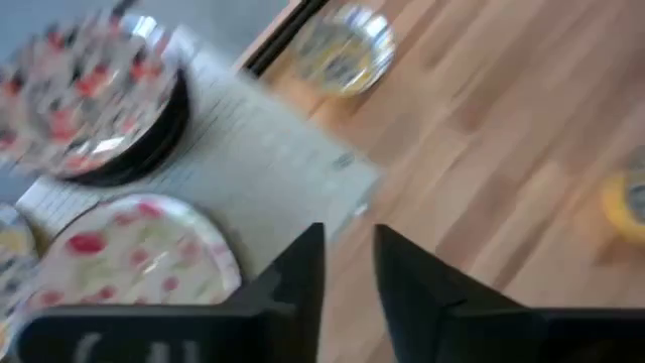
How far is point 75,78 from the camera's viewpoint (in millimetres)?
232

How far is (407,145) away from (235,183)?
0.784ft

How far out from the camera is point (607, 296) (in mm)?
356

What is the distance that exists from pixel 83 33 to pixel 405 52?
361 mm

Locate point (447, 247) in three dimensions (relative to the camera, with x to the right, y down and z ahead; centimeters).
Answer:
(14.5, 7.4, 38.2)

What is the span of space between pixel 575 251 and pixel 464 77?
24.9 centimetres

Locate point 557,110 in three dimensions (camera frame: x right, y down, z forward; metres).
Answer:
(0.294, -0.093, 0.408)

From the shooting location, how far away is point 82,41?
229 mm

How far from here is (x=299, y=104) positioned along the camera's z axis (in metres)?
0.439

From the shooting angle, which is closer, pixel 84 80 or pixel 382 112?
pixel 84 80

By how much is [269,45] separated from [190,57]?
7.33 inches

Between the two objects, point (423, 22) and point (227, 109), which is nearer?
point (227, 109)

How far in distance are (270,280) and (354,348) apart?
1.135 feet

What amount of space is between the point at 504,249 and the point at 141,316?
41.6 centimetres

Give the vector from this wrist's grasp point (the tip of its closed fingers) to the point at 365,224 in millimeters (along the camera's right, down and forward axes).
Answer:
(39, 30, 287)

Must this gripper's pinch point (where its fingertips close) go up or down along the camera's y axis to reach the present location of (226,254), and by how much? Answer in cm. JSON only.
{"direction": "down", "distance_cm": 3.1}

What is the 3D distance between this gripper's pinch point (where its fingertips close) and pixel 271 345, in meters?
0.075

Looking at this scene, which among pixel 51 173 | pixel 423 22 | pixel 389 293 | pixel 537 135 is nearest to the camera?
pixel 389 293

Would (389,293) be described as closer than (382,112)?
Yes

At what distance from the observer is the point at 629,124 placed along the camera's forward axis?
39.6cm

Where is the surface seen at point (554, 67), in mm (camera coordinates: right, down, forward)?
(300, -153, 421)

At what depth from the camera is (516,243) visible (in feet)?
1.236

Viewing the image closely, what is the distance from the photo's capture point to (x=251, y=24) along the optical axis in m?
0.467

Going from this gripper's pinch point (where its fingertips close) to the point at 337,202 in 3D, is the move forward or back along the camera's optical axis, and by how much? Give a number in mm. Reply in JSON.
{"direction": "forward", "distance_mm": 140}

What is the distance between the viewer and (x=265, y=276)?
68 mm

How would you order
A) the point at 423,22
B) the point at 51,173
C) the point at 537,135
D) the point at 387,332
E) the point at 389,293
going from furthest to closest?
the point at 423,22 > the point at 537,135 > the point at 387,332 > the point at 51,173 > the point at 389,293

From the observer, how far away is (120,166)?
21.3 centimetres
